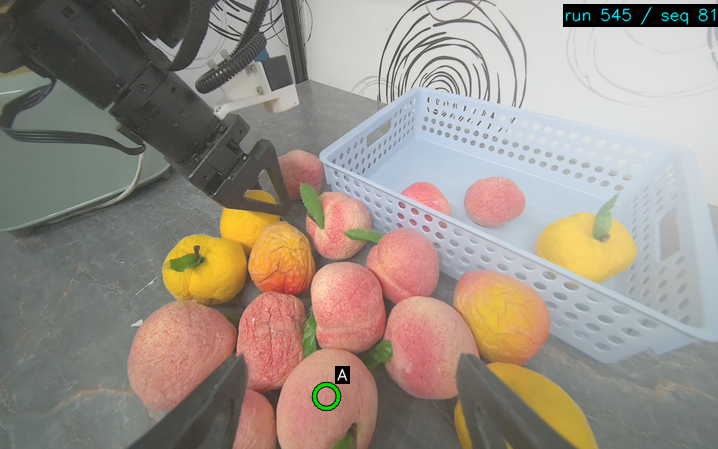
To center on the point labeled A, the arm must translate left.
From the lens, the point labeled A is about 15 centimeters away.
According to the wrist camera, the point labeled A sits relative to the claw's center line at 7 centimeters down.
